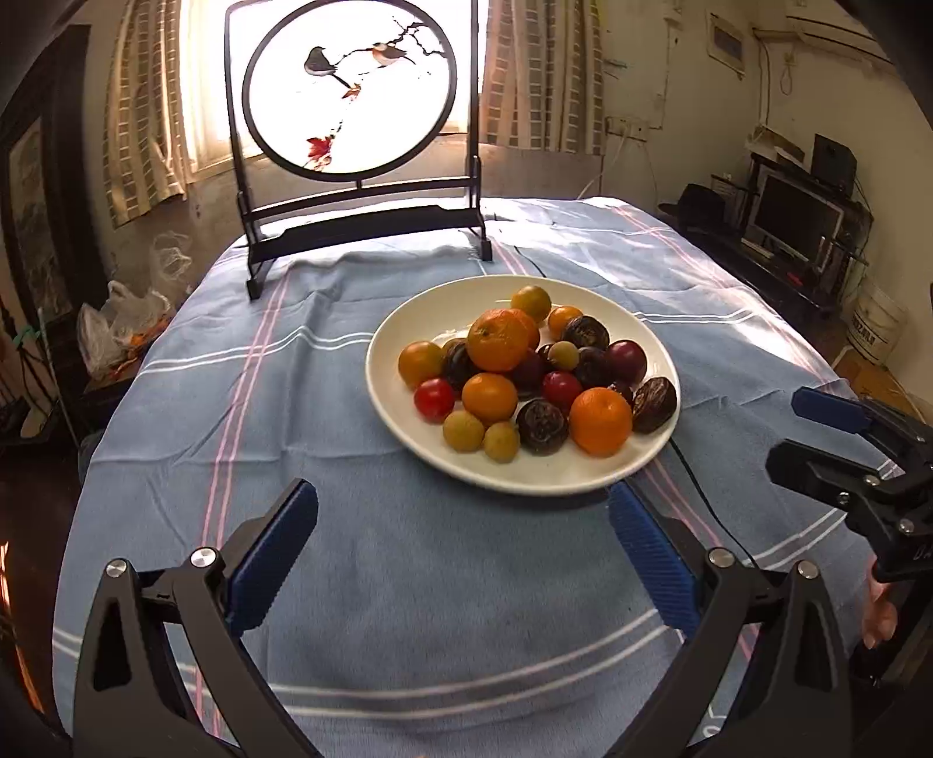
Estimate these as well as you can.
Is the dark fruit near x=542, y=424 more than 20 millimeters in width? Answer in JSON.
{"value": true}

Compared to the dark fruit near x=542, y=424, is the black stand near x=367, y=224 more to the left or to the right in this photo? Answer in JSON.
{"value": "left"}

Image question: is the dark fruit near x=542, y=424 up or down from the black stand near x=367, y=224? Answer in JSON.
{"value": "down"}

